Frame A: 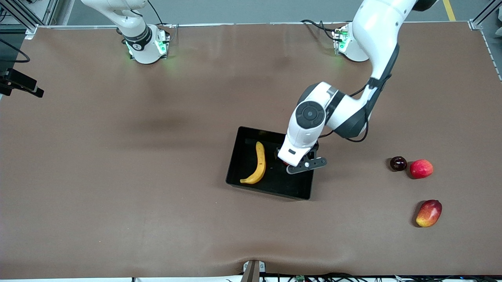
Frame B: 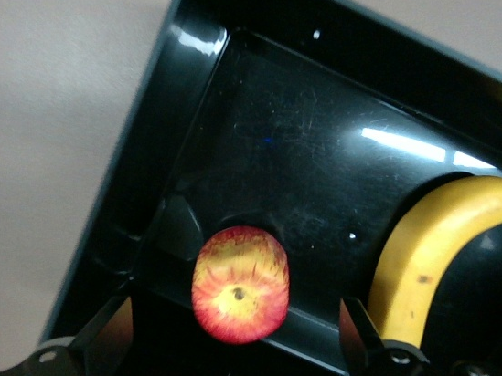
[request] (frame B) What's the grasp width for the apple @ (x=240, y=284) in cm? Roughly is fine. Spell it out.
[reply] six centimetres
